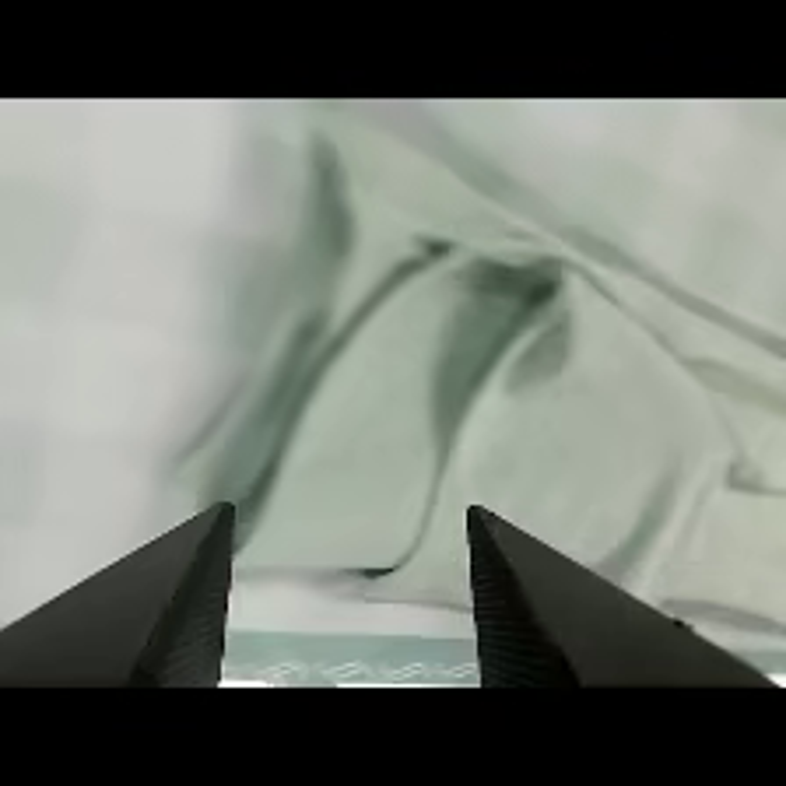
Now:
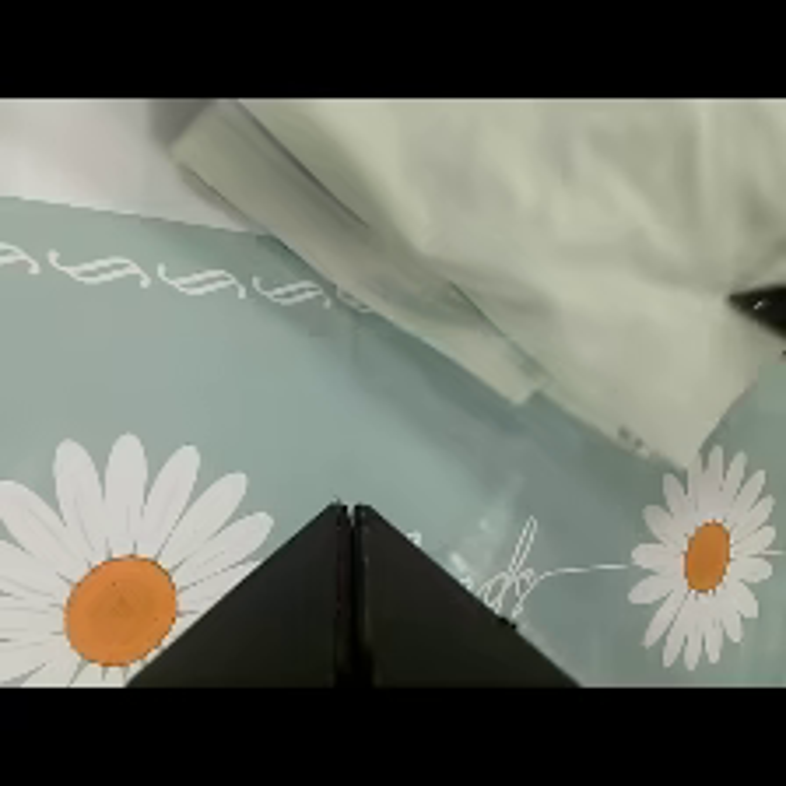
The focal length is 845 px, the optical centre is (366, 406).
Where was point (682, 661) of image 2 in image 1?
out of view
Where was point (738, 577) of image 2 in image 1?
out of view
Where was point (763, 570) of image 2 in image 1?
out of view
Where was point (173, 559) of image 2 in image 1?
out of view
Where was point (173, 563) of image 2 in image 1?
out of view
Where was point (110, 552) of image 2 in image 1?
out of view
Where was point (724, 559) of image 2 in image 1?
out of view
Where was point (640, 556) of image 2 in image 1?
out of view
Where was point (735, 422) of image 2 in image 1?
out of view
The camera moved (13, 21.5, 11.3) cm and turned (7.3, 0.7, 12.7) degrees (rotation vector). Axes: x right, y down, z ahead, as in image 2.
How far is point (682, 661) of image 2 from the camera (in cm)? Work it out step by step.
Same point in image 1: out of view, so can't triangulate
Depth: about 44.5 cm
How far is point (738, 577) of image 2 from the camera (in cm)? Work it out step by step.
Same point in image 1: out of view, so can't triangulate
Depth: about 46.3 cm
